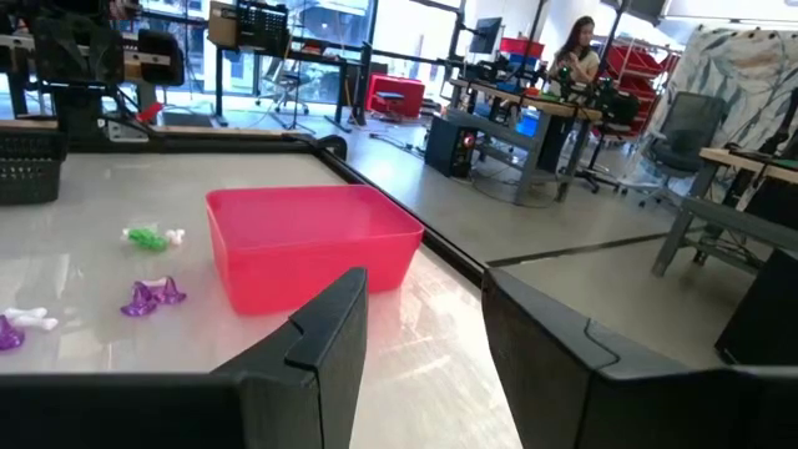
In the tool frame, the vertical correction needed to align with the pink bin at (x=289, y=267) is 91 millimeters down.
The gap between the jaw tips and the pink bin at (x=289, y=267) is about 233 millimeters.
